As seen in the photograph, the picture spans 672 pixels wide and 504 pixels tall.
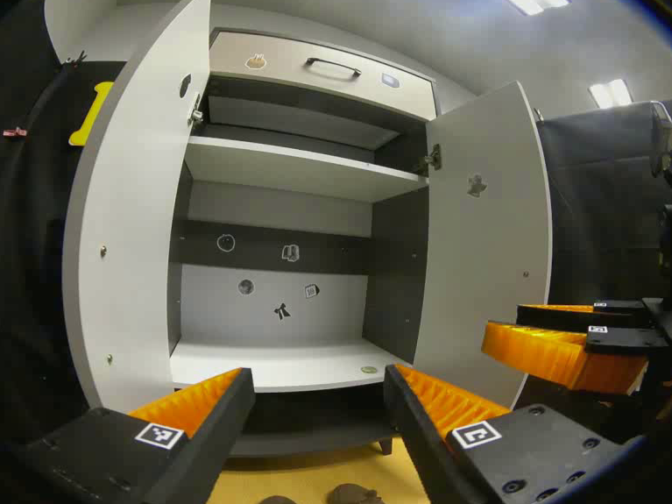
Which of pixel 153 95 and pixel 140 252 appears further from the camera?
pixel 140 252

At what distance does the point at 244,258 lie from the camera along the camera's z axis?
0.659m

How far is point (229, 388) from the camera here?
0.120m

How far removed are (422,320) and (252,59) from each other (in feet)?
2.294

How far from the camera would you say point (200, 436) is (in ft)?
0.243

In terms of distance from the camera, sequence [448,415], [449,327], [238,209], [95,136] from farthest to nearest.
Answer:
[238,209], [449,327], [95,136], [448,415]

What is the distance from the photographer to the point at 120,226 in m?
0.182

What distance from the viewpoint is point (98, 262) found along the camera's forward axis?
5.73 inches

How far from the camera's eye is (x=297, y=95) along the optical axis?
49.8 centimetres

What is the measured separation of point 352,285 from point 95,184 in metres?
0.676

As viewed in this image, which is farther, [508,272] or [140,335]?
[508,272]

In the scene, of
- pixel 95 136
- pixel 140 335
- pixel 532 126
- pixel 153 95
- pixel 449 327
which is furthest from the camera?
pixel 449 327

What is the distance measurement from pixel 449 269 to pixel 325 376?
12.73 inches

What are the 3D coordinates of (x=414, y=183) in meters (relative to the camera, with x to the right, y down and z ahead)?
(0.170, -0.163, 0.566)

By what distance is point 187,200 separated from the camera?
1.917 feet

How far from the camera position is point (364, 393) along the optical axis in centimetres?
70.3

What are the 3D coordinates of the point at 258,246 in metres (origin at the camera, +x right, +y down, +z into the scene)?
(-0.190, -0.014, 0.672)

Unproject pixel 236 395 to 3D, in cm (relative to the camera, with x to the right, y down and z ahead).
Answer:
(-4.9, 8.5, 12.0)

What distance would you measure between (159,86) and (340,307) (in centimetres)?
68.0

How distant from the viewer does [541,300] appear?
295 mm

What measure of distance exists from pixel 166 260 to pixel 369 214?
556 millimetres

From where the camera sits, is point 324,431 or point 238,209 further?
point 238,209

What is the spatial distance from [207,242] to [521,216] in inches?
25.53
